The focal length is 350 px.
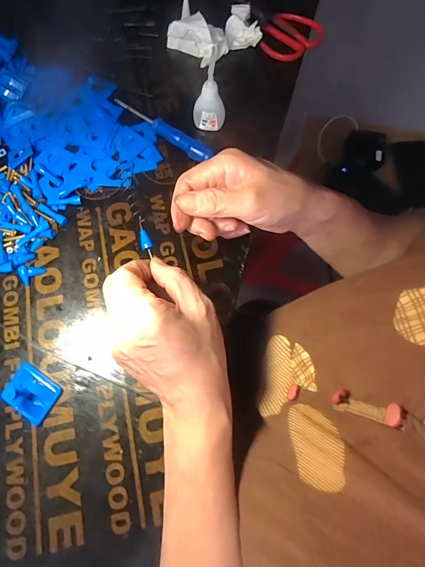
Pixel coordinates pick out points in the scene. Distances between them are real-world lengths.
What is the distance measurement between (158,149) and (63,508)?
350 millimetres

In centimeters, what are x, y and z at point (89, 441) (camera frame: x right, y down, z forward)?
(-10.7, 13.0, 31.0)

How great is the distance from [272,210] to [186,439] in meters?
0.171

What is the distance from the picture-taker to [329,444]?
218 millimetres

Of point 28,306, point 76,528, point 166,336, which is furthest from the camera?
point 28,306

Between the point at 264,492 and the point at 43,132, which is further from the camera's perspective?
the point at 43,132

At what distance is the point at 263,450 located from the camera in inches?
9.94

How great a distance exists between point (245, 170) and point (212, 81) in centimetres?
13.5

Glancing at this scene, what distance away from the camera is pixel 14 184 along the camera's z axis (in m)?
0.358

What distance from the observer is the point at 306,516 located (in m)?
0.209

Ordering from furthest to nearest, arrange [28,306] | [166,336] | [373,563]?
[28,306], [166,336], [373,563]

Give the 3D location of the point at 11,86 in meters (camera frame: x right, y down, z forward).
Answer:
(-0.257, -0.251, 0.382)

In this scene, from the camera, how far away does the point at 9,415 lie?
0.309m

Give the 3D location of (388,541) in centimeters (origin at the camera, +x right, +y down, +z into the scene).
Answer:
(7.4, 10.8, 18.0)

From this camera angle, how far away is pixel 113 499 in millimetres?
301

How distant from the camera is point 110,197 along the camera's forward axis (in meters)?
0.368

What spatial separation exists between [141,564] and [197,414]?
140mm

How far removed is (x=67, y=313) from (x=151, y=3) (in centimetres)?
42.7

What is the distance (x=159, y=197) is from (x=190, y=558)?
0.294 metres

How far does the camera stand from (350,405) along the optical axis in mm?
226

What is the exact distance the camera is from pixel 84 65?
0.403 meters

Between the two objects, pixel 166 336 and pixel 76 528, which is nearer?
pixel 166 336

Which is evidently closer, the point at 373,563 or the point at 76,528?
the point at 373,563
